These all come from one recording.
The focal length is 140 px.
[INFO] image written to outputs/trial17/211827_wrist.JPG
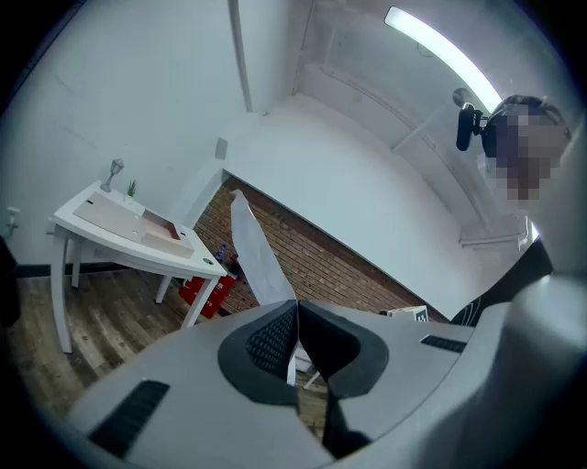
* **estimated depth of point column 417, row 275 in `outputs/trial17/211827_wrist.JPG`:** 4.6 ft
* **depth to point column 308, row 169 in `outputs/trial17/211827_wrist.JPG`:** 4.4 ft
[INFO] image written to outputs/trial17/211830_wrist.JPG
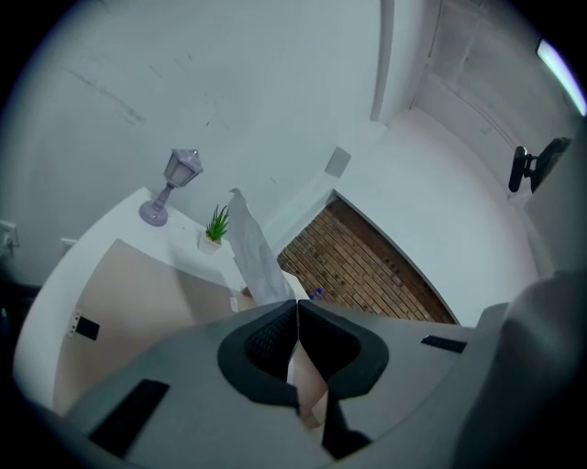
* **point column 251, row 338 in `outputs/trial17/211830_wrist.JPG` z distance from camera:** 0.2 ft
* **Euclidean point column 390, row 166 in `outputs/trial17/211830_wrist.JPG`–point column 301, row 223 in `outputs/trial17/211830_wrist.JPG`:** 2.9 ft
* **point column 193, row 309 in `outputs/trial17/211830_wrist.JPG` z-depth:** 0.6 ft
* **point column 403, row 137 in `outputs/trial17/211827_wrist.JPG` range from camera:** 4.2 ft
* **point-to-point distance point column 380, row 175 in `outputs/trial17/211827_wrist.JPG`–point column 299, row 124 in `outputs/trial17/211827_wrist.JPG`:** 3.7 ft
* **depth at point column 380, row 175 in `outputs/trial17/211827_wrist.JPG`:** 4.7 ft
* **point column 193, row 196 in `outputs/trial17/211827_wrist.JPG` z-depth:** 3.8 ft
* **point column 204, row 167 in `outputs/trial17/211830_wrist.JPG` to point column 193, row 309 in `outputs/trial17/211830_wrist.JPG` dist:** 1.5 ft
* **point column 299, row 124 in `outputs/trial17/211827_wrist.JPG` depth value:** 4.5 ft
